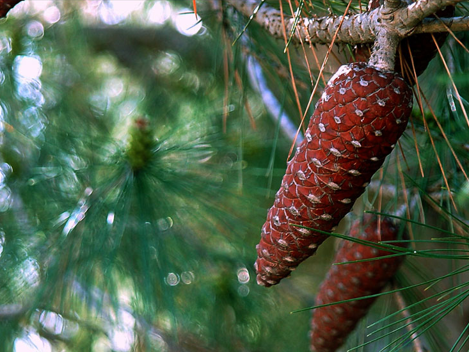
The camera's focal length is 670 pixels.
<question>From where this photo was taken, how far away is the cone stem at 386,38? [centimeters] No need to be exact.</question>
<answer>28</answer>
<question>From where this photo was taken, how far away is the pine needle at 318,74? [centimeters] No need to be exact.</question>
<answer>33</answer>
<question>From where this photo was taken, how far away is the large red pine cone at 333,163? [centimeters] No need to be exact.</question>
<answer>28</answer>
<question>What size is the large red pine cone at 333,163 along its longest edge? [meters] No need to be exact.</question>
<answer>0.10</answer>
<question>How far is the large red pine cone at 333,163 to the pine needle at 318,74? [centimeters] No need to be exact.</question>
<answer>7</answer>
